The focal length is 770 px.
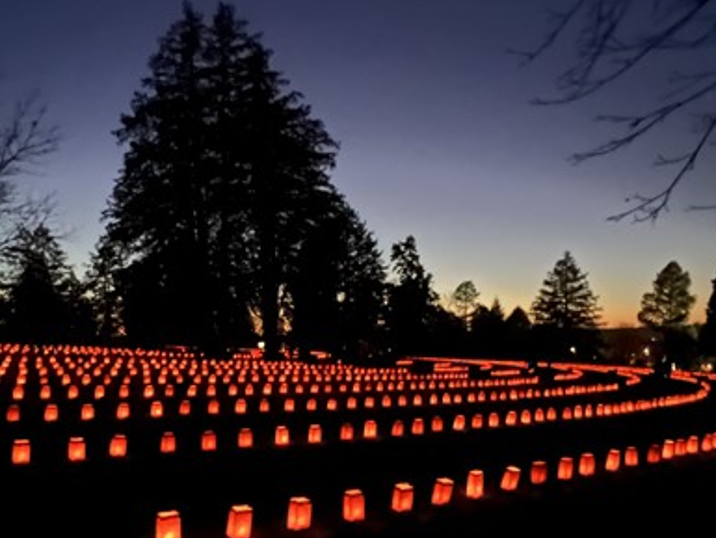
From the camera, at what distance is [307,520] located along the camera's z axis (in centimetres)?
720

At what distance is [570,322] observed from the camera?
185 feet

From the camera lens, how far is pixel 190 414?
14.0 meters

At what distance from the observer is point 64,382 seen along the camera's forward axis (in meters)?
15.6

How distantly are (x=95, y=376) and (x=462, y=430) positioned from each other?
8.96 metres

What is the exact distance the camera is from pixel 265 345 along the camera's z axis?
3318 centimetres

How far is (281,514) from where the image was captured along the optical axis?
318 inches

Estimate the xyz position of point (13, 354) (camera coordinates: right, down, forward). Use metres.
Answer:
(-9.69, 2.37, 21.13)

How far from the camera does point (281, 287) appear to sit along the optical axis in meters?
35.7

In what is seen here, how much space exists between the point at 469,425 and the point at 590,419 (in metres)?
3.47

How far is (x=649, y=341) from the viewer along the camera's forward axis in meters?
60.5

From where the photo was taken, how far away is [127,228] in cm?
3328

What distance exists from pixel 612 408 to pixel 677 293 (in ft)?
165

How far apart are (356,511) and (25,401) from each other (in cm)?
881

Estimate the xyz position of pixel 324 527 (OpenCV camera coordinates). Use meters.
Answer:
(-0.34, 2.56, 7.38)

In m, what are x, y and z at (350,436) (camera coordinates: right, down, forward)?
(-0.14, 2.76, 12.51)
